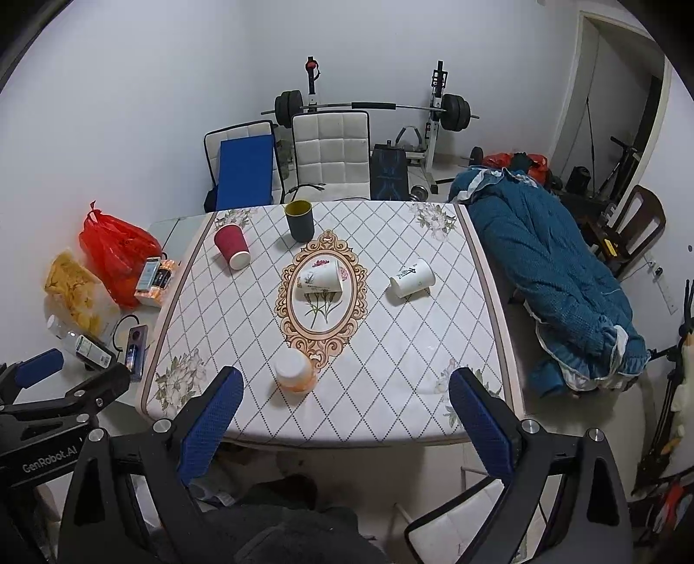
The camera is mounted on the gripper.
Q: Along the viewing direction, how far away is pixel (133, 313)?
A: Its depth is about 64.7 cm.
